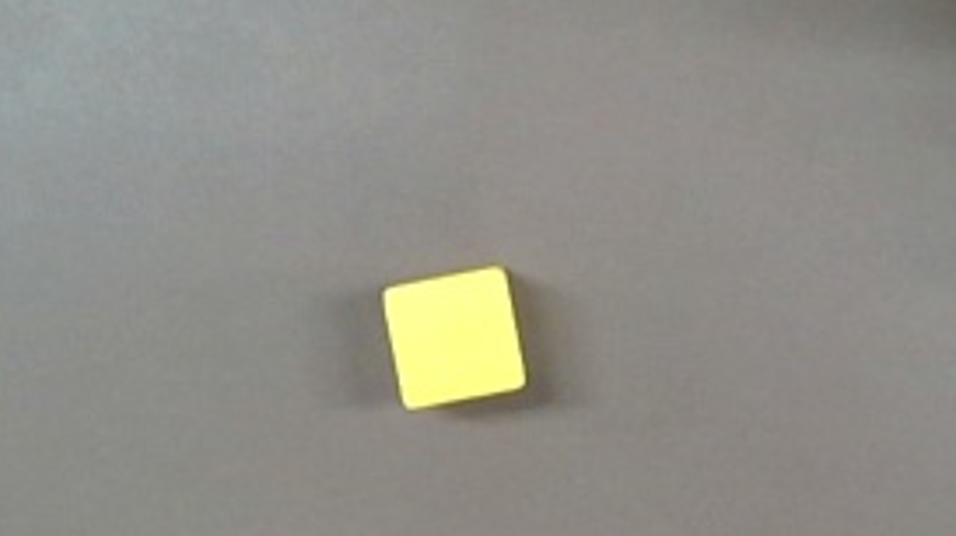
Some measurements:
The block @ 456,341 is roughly 2.1 in across.
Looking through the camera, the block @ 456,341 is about 21.5 in away.
